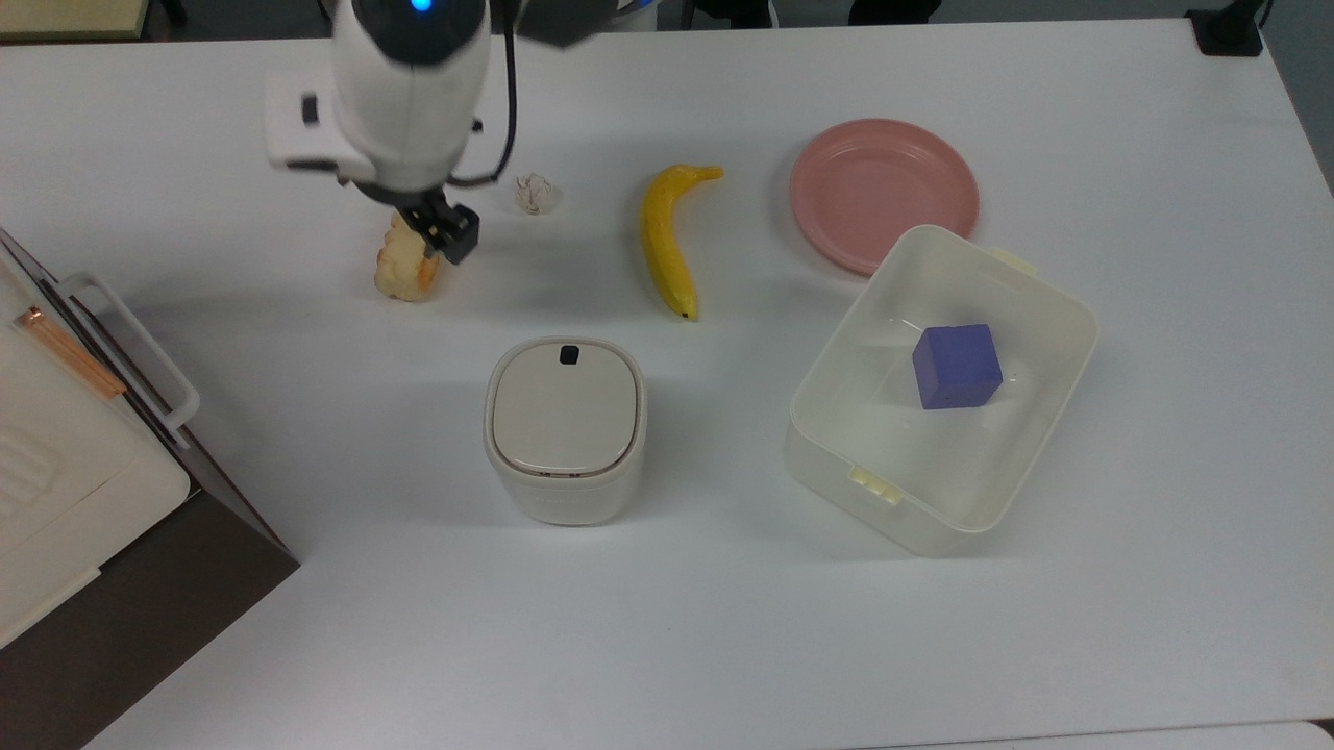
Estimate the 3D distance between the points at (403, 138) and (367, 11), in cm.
9.0
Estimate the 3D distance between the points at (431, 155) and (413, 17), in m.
0.12
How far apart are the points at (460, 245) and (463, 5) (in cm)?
26.7
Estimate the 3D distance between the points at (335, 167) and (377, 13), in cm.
15.9
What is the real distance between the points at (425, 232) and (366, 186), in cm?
8.8
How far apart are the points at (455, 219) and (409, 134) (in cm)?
17.2
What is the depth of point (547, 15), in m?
0.56
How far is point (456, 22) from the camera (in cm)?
48.1
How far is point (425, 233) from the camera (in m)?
0.74
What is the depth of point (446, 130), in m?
0.55
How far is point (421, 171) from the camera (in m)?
0.60
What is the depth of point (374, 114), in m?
0.53
